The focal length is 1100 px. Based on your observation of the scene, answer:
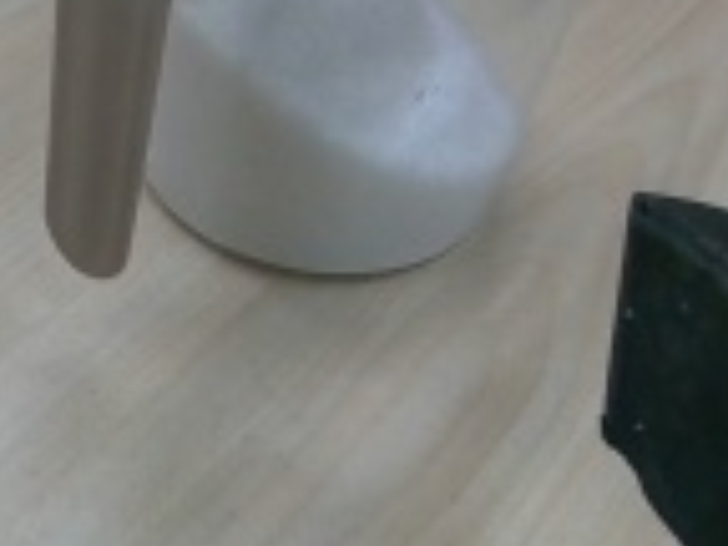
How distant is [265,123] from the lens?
187mm

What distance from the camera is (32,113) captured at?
22.7cm

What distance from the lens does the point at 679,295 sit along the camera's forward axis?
94mm

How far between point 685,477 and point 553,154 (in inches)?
6.36

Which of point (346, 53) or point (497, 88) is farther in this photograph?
point (497, 88)

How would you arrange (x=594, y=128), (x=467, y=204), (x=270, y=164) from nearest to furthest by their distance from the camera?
(x=270, y=164) < (x=467, y=204) < (x=594, y=128)

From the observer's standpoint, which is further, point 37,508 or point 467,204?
point 467,204

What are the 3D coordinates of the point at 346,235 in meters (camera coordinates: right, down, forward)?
(-0.004, -0.007, 0.206)

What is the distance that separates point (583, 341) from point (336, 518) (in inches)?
2.50

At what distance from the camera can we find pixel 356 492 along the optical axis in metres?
0.19

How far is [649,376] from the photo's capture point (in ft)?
0.33

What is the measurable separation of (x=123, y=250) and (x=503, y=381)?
0.250 ft

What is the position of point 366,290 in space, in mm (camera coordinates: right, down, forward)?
(0, 3, 216)

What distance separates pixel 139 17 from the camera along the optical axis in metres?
0.14

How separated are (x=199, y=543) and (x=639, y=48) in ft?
0.56

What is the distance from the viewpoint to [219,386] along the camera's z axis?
0.640 feet

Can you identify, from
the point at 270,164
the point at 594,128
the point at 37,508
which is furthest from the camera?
the point at 594,128

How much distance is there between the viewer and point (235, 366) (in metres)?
0.20

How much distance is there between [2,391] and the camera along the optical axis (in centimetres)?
18.5

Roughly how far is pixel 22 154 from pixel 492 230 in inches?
3.86

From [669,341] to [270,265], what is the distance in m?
0.13

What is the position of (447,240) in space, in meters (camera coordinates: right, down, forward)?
(0.015, -0.007, 0.220)

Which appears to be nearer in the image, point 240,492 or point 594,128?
point 240,492
